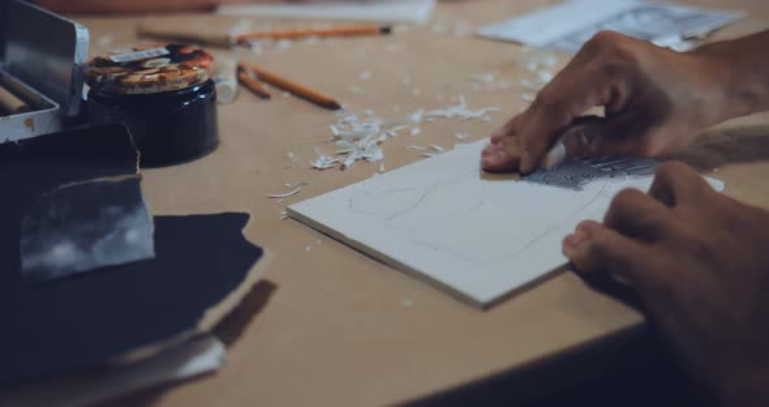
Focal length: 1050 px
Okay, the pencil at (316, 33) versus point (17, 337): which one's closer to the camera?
point (17, 337)
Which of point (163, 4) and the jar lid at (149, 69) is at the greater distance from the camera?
point (163, 4)
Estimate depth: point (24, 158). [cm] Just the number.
57.2
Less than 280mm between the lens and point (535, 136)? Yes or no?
no
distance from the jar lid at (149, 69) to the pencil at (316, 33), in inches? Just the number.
12.4
